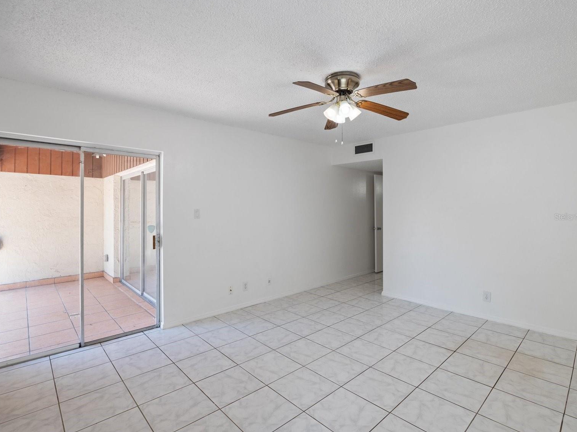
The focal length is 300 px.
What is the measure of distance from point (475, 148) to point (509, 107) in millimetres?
640

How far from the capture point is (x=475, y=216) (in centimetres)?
395

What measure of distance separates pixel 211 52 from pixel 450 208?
359cm

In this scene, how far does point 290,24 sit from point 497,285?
12.6 ft

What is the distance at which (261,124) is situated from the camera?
13.2 feet

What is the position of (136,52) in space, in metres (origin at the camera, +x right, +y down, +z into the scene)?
(-1.10, -1.18, 2.17)

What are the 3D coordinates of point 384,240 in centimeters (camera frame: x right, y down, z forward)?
(156, 40, 490)

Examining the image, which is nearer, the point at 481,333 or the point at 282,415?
the point at 282,415

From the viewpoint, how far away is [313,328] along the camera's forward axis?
3521 millimetres

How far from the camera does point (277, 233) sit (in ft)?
15.5

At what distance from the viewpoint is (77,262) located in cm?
322

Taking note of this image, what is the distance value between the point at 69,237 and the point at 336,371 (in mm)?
3122

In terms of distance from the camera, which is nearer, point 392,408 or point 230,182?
point 392,408

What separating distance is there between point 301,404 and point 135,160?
3.14 metres

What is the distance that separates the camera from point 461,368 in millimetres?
2657

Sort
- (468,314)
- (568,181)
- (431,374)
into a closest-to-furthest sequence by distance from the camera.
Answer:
(431,374) → (568,181) → (468,314)

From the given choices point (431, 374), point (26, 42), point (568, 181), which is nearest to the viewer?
point (26, 42)

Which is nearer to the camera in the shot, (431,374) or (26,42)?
(26,42)

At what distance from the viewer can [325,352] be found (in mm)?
2951

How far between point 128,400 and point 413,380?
2230 mm

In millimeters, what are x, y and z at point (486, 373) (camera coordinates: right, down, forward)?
(1696, 1347, 2590)

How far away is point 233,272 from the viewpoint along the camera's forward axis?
418cm

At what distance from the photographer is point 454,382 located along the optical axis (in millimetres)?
2445
